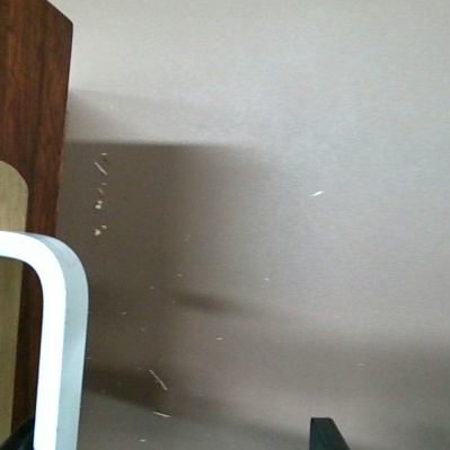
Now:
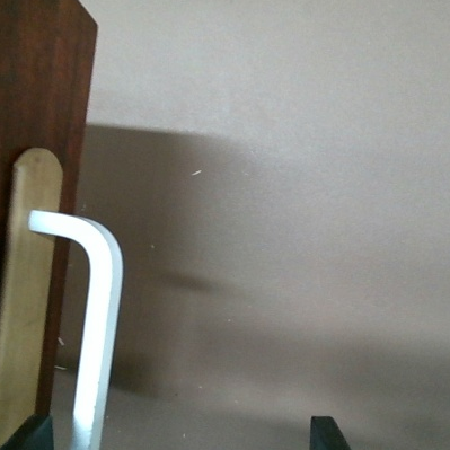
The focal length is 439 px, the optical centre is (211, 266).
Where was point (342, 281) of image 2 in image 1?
out of view
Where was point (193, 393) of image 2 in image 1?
hidden
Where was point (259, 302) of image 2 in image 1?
[402, 343]
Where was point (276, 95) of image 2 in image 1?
[416, 96]
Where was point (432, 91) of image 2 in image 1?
out of view
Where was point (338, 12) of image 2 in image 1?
out of view
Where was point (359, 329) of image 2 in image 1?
out of view
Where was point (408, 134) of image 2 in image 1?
out of view
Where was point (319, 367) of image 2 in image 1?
out of view
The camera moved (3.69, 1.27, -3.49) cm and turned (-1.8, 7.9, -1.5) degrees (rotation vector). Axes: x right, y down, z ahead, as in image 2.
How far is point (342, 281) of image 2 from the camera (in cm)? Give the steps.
Match in image 1: out of view, so can't triangulate
Estimated depth ≈ 27.1 cm
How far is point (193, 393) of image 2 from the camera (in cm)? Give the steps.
Match in image 1: hidden, so can't triangulate
Estimated depth ≈ 29.4 cm
